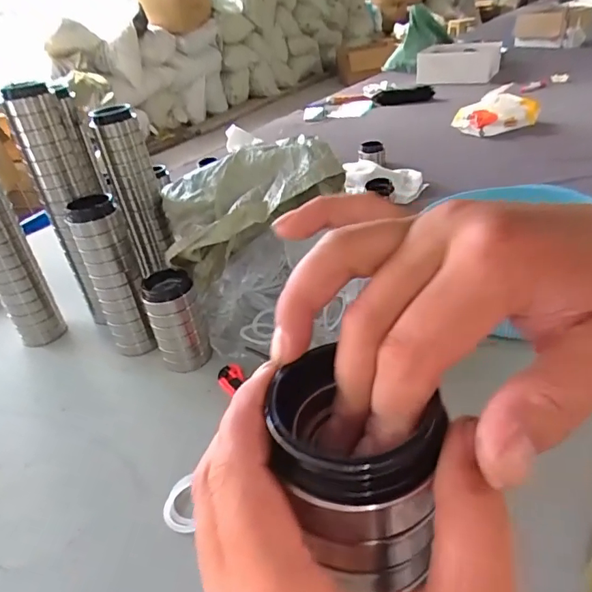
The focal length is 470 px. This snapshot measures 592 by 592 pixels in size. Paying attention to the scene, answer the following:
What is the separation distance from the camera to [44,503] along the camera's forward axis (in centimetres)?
49.9

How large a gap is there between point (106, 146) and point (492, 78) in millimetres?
1776

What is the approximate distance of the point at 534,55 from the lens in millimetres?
2293

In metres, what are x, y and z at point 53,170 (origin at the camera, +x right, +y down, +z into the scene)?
(-0.337, -0.175, 0.660)

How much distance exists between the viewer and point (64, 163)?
2.184 feet

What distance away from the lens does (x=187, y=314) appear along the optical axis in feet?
2.046

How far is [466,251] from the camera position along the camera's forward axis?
0.512ft

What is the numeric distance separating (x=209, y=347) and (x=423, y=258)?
544mm

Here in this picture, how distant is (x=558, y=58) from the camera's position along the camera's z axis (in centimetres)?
218.6

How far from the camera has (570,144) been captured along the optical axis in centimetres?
126.8

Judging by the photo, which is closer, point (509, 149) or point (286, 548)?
point (286, 548)

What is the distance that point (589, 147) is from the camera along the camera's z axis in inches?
51.25

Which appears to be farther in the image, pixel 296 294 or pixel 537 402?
pixel 296 294

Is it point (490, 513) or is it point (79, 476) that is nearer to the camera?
point (490, 513)

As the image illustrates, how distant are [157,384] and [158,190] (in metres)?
0.337

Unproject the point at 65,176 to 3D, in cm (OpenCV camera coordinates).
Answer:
(-32.6, -17.0, 67.2)

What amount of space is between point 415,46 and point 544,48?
63.2 cm

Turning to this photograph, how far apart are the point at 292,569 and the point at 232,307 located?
1.940 ft

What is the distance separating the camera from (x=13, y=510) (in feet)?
1.625

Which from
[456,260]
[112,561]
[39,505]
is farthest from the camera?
[39,505]

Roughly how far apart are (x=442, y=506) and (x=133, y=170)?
722 millimetres

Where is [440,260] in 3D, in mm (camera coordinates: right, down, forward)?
(50, -12, 164)

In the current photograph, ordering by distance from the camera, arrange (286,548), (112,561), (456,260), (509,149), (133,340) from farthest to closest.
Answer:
(509,149) → (133,340) → (112,561) → (456,260) → (286,548)
